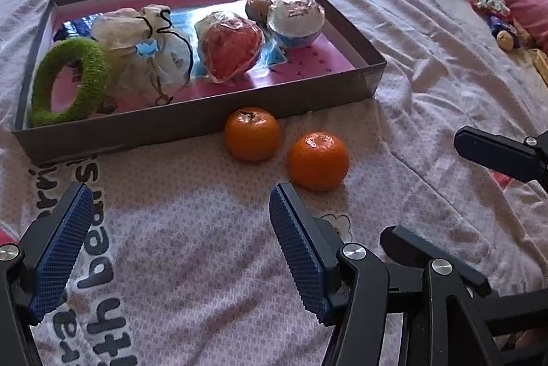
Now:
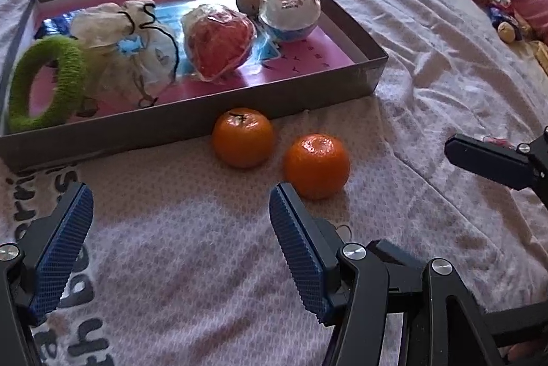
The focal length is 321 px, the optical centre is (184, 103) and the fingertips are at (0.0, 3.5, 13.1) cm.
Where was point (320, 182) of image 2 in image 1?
[321, 176]
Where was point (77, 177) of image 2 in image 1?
[97, 169]
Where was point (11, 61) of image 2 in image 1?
[32, 60]
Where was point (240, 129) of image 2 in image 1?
[249, 126]
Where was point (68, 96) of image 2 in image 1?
[92, 94]
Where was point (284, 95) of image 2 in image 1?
[289, 97]
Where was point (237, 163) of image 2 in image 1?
[246, 157]
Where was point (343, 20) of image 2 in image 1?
[345, 28]
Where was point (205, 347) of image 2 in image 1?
[215, 325]
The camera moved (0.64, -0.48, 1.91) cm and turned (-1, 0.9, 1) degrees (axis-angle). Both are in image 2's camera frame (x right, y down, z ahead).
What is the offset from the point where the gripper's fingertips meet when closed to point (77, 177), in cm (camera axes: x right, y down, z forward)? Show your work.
In image 1: (97, 169)
Lens distortion: too large to triangulate
Depth by eye ≈ 19.7 cm
Right of the camera ≈ -6.9 cm
Down from the camera ≈ 4.8 cm
From the fingertips = (right, down, depth) - fingertips = (-6.9, 4.8, 19.7) - (0.0, 3.5, 13.1) = (-6.9, 1.3, 6.6) cm
Between the fingers? no
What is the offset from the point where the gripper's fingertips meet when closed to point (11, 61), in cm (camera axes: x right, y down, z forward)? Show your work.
In image 1: (32, 60)
Lens distortion: too large to triangulate
Depth by eye ≈ 25.1 cm
Right of the camera ≈ -15.2 cm
Down from the camera ≈ -3.7 cm
From the fingertips = (right, down, depth) - fingertips = (-15.2, -3.7, 25.1) - (0.0, 3.5, 13.1) = (-15.2, -7.2, 12.0) cm
Between the fingers? no
